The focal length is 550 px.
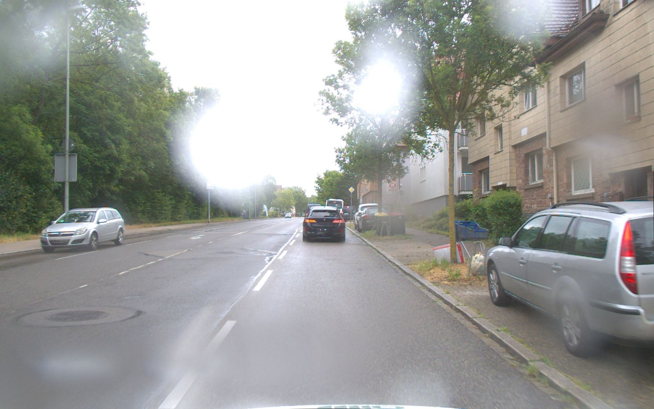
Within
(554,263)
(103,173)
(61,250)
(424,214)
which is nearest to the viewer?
(554,263)

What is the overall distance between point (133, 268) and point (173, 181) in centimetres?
3816

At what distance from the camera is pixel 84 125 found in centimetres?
3706

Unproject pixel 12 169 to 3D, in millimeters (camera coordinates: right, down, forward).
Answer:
(-15923, -1497, 27400)

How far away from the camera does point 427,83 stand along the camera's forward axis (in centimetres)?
1214

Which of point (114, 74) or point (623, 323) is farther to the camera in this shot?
point (114, 74)

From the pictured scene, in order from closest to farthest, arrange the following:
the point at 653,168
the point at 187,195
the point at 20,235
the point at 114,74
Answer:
the point at 653,168 < the point at 20,235 < the point at 114,74 < the point at 187,195

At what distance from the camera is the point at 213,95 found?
228 ft

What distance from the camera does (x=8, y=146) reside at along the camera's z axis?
26.7 m

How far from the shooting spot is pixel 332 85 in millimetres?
28623

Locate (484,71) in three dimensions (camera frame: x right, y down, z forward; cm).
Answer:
(385, -313, 1390)

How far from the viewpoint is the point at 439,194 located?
3637 centimetres

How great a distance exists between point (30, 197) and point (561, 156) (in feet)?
79.5

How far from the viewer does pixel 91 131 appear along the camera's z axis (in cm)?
3410

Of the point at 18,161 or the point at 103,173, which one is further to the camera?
the point at 103,173

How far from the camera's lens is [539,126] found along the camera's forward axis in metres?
20.1

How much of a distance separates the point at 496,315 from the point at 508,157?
53.9ft

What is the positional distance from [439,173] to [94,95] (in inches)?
943

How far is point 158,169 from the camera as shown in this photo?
48.0 metres

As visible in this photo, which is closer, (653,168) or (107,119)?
(653,168)

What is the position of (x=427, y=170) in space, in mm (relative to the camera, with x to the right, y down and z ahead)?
(6928, -2120, 39856)

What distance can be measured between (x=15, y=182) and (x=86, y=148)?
5.49 m

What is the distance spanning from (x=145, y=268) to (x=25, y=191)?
17678mm
